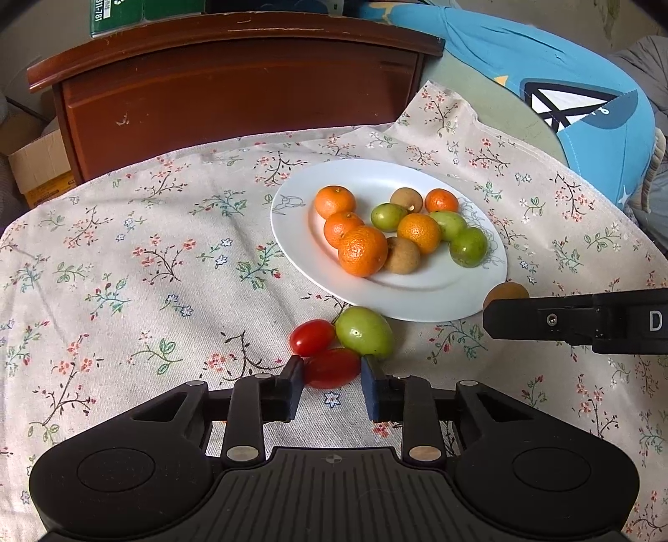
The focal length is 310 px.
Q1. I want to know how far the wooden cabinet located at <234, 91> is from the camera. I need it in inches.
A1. 10.6

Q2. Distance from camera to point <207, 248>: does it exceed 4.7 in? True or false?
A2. True

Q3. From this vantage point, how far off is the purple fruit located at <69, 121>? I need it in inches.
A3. Not in frame

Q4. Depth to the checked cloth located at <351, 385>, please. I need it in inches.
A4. Not in frame

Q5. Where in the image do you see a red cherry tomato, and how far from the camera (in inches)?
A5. <331, 367>, 6.1 in

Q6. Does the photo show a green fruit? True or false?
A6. True

